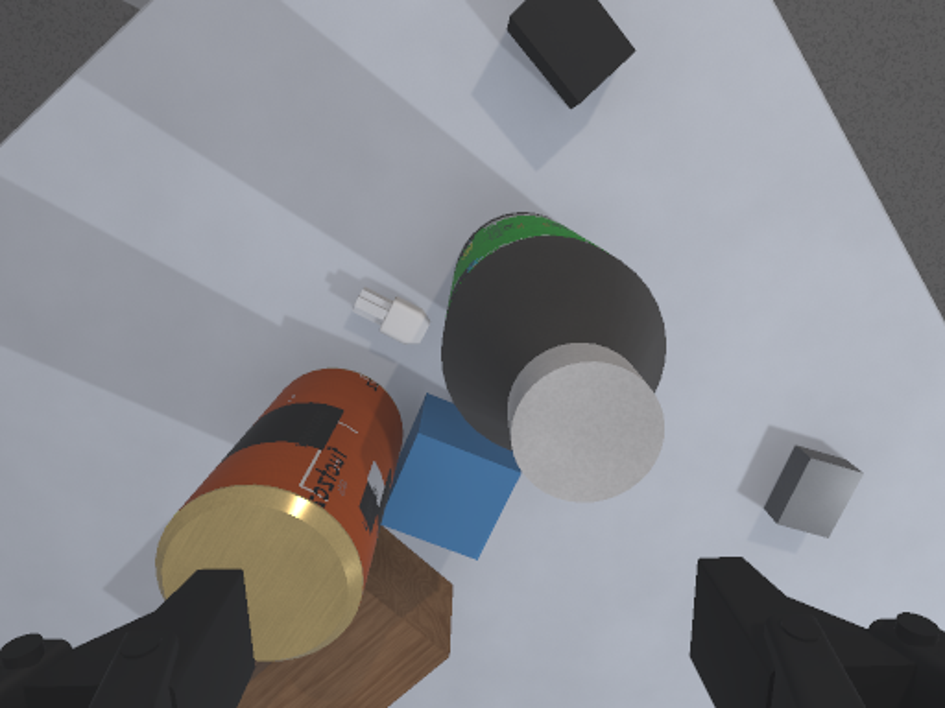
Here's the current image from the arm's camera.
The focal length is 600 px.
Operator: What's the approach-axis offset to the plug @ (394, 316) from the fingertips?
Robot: 0.186 meters.
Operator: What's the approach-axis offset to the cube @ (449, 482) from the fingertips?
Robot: 0.152 meters.
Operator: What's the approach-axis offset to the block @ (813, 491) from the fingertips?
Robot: 0.184 meters.
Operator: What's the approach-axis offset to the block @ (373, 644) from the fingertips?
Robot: 0.154 meters.
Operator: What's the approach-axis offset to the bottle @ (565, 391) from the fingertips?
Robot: 0.023 meters.
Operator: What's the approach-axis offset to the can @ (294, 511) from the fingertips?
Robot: 0.078 meters.
